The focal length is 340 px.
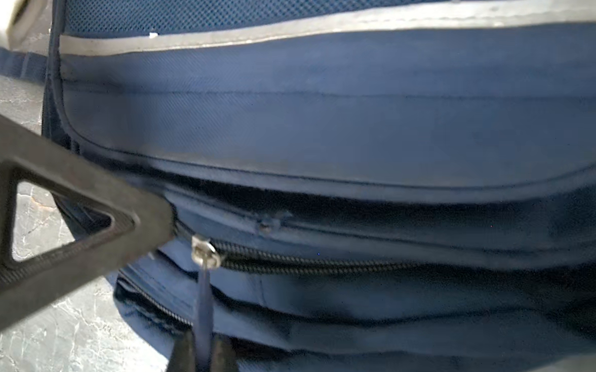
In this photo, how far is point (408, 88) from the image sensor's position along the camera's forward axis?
0.115 meters

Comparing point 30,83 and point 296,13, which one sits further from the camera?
point 30,83

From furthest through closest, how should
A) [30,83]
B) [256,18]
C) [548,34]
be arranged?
1. [30,83]
2. [256,18]
3. [548,34]

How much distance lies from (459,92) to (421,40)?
0.058 ft

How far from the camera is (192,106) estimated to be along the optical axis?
5.28 inches

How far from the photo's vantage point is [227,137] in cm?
12.8

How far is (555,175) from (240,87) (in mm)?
93

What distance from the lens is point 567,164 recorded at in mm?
107

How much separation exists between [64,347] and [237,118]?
0.724 ft

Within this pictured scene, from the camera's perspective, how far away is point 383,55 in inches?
4.51

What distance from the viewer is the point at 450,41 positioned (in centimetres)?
11.0

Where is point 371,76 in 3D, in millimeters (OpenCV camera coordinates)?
(22, -33, 116)

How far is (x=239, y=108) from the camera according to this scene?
129mm

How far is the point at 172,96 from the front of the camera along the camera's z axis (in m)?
0.137

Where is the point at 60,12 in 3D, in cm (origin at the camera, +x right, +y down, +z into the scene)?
(-12.3, -8.5, 14.7)

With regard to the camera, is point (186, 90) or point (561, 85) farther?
point (186, 90)

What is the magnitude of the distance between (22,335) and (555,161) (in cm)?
32.4

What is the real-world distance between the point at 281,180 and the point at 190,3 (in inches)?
3.26

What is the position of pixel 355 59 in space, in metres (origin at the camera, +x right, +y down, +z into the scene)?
(0.017, -0.038, 0.116)

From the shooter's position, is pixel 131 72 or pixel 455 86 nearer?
pixel 455 86

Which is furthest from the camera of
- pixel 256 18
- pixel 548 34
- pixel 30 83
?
pixel 30 83

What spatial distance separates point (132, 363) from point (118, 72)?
0.581ft

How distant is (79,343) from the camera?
0.220 metres
